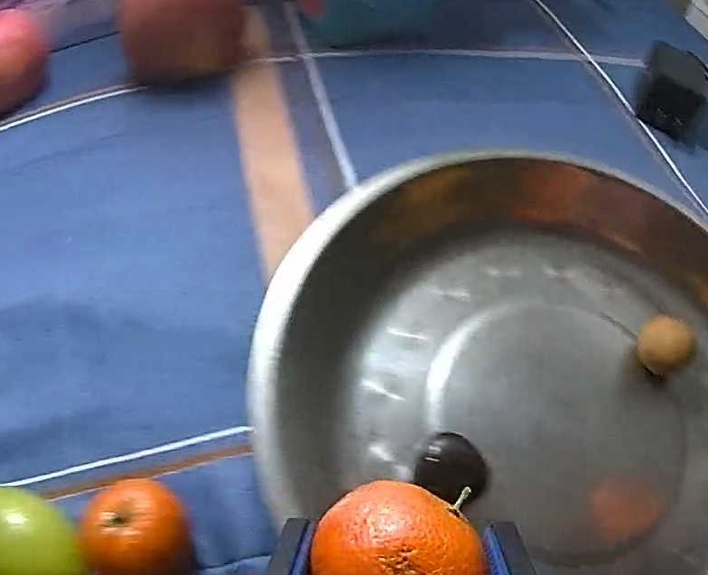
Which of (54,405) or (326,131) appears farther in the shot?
(326,131)

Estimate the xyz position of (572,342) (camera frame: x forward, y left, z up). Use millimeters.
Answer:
(217, -90, -21)

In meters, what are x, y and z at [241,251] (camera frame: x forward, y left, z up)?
(0.226, 0.046, 0.016)

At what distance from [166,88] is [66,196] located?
8.9 centimetres

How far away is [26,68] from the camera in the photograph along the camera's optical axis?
0.276 m

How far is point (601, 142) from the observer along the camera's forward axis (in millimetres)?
292

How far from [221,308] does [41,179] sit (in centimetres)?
13.7

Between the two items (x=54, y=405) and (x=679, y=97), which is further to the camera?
(x=679, y=97)

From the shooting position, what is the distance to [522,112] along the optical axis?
0.298 meters

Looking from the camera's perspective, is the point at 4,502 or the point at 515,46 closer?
the point at 4,502

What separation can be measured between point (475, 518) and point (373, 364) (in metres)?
0.068

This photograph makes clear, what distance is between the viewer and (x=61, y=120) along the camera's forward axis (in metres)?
0.280

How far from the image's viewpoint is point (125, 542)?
0.141m

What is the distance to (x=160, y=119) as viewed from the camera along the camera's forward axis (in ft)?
0.906

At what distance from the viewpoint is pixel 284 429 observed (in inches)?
6.37

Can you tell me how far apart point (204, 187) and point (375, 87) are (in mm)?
115

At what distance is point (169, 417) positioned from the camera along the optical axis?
7.38 inches
